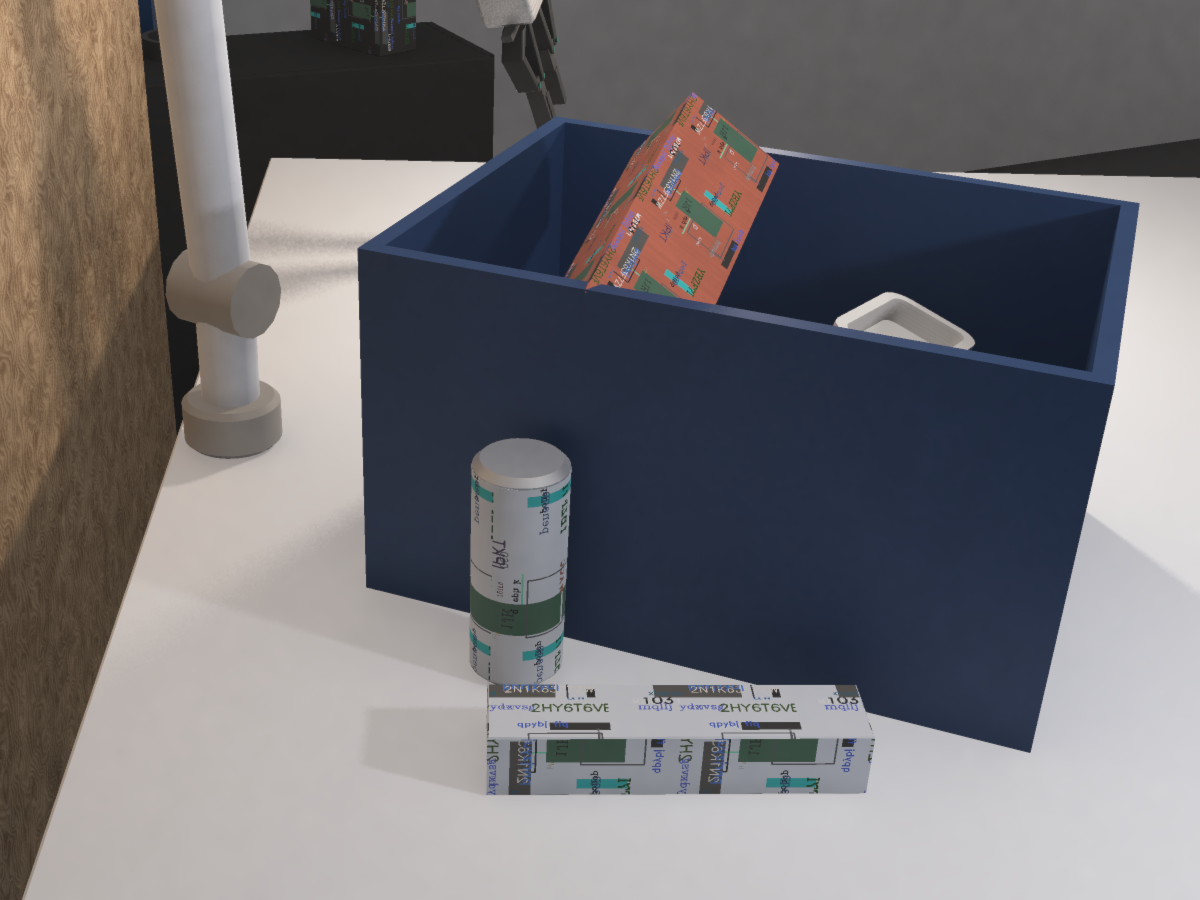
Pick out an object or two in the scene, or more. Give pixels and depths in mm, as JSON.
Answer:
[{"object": "box", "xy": [676, 739], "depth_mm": 762}]

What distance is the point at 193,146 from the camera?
3.180 ft

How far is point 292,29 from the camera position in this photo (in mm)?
3323

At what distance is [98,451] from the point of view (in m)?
1.425

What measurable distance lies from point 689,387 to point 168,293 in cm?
41.9

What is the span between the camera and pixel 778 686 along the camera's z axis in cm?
80.4

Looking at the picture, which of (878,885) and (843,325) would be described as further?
(843,325)

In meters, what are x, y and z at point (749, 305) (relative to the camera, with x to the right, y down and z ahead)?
(0.106, -0.103, 1.083)

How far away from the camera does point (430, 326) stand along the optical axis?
837mm

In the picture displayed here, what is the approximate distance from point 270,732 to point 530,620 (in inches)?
5.89

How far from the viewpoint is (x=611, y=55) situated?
12.291ft

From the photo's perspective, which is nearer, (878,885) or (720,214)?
(878,885)

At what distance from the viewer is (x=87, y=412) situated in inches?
54.37

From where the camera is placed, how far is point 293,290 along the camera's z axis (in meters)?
1.348

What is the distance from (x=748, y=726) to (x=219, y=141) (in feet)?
1.656

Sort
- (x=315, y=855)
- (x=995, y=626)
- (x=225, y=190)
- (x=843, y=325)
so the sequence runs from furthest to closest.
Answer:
(x=225, y=190)
(x=843, y=325)
(x=995, y=626)
(x=315, y=855)

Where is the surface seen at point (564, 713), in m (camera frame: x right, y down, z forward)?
(-0.018, 0.134, 0.774)

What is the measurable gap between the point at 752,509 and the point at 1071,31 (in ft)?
13.407
